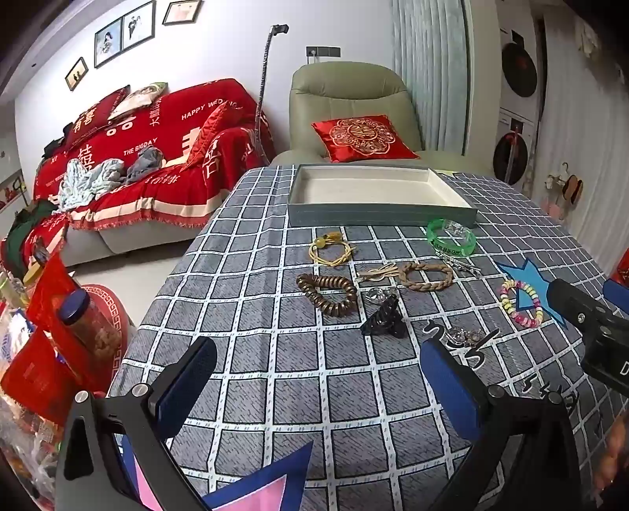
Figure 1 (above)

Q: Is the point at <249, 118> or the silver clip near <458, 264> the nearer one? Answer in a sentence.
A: That would be the silver clip near <458, 264>.
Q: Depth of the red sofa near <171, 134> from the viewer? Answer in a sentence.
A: Its depth is about 1220 millimetres.
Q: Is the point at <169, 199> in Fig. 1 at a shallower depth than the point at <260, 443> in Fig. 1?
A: no
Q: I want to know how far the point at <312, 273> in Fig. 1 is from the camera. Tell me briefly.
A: About 259 millimetres.
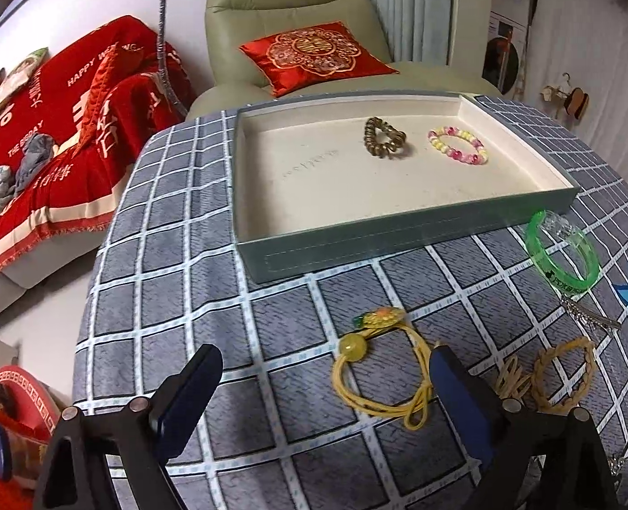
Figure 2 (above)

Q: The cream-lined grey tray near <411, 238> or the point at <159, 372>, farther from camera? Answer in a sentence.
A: I think the cream-lined grey tray near <411, 238>.
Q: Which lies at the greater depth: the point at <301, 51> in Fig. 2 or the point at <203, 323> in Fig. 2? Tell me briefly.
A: the point at <301, 51> in Fig. 2
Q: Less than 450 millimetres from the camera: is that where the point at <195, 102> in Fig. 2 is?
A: no
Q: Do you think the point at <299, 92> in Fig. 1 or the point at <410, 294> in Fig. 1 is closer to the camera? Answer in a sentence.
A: The closer one is the point at <410, 294> in Fig. 1.
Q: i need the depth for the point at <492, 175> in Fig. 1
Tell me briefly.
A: Looks like 790 millimetres.
